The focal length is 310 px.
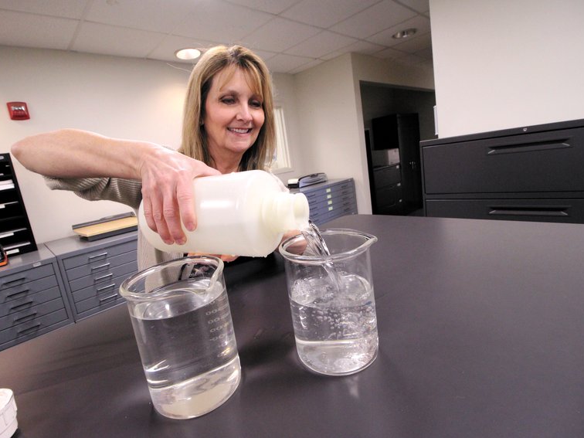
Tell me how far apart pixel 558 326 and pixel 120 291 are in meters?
0.62

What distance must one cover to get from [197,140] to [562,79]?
206 centimetres

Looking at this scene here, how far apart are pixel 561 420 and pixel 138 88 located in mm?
3711

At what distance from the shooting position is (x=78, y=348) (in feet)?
1.83

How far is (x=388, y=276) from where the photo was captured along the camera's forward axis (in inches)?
28.4

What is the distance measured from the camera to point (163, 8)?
2.25 meters

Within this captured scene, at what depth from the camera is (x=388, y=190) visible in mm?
4939

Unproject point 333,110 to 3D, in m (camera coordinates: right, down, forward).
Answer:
(0.57, -1.53, 4.37)

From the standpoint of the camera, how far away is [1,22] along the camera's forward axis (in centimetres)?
204

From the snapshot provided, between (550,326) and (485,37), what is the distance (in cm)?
219

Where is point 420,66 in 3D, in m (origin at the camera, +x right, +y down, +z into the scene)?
(2.15, -2.57, 5.31)

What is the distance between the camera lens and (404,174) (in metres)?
5.20

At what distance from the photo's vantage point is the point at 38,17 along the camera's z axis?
2058 millimetres

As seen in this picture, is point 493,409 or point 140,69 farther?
point 140,69

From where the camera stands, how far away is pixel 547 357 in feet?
1.36

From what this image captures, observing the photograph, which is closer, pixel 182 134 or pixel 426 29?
pixel 182 134

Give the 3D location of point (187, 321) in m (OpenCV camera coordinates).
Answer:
(-0.13, 0.13, 0.39)

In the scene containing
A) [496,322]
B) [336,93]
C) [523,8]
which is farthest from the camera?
[336,93]

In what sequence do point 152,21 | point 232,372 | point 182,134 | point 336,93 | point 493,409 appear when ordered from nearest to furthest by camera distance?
point 493,409
point 232,372
point 182,134
point 152,21
point 336,93

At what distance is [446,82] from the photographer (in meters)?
2.20

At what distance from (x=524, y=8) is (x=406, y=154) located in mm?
3337

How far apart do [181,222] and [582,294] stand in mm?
682

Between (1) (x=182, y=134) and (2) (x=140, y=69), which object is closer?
(1) (x=182, y=134)
